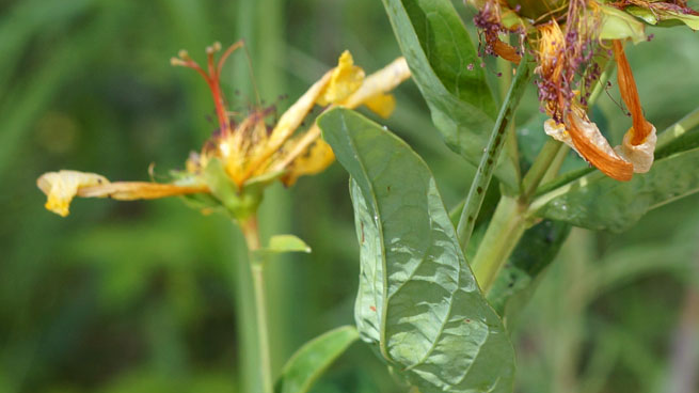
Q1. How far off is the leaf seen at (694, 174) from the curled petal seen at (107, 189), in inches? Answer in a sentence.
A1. The estimated distance from the leaf seen at (694, 174) to the curled petal seen at (107, 189) is 3.0 inches.

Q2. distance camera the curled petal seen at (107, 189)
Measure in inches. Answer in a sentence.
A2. The range from the camera to the curled petal seen at (107, 189) is 8.3 inches.

